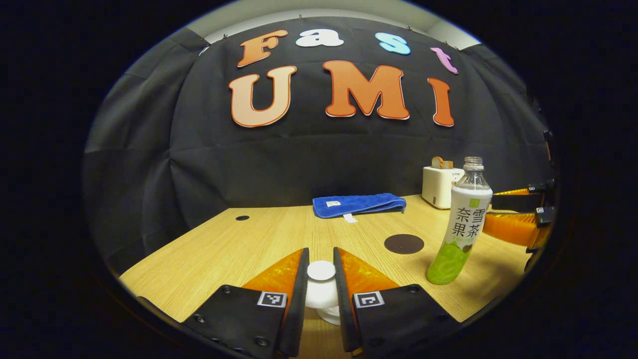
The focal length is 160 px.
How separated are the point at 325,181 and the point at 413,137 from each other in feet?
1.489

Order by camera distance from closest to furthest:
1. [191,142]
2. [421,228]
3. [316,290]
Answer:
1. [316,290]
2. [421,228]
3. [191,142]

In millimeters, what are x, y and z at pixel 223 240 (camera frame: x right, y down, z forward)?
(-274, 186, 371)

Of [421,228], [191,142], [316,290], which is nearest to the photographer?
[316,290]

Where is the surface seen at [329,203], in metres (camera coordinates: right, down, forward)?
(0.043, 0.094, 0.630)

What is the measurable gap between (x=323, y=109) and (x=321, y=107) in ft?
0.052

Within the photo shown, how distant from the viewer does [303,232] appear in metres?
0.447

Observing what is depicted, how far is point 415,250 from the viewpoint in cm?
27.8

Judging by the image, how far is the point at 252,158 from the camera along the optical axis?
2.091ft

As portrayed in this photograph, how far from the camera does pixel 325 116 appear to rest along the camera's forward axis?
0.590 metres

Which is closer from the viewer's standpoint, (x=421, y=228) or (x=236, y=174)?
(x=421, y=228)

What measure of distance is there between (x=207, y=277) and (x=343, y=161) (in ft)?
2.057

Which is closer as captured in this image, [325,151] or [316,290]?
[316,290]

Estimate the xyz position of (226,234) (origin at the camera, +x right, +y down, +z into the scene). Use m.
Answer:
(-0.288, 0.180, 0.411)

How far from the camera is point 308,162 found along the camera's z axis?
649 millimetres

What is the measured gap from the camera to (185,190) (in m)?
0.562

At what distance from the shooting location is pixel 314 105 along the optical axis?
577 millimetres

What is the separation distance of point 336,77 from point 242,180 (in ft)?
2.147

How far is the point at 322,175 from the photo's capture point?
2.178 feet

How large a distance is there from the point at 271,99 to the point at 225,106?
22.3 centimetres

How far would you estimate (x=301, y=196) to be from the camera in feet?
2.274

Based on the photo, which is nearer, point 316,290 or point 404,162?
point 316,290

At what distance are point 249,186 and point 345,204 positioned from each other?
425mm
